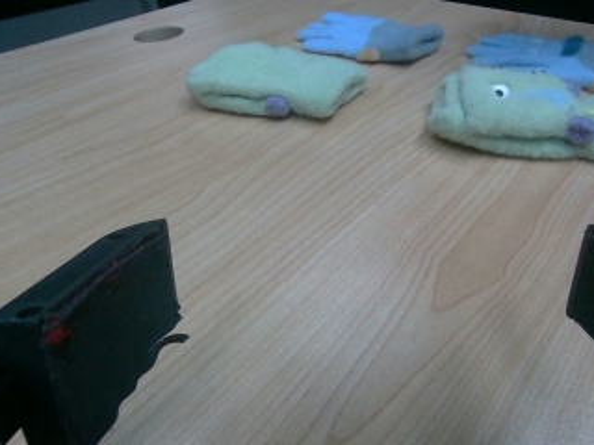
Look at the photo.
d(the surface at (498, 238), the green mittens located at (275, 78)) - 17.3 centimeters
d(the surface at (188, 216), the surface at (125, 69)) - 22.4 centimeters
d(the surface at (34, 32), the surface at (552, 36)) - 164.5 centimeters
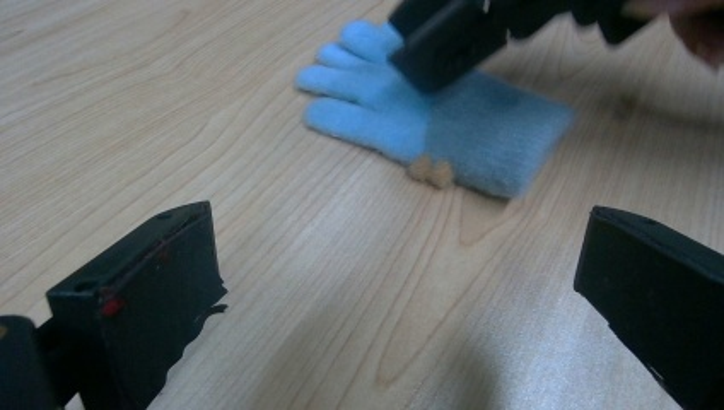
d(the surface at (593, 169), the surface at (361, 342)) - 12.8 centimeters
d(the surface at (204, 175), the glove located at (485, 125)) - 12.1 centimeters
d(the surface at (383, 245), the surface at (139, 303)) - 9.0 centimeters
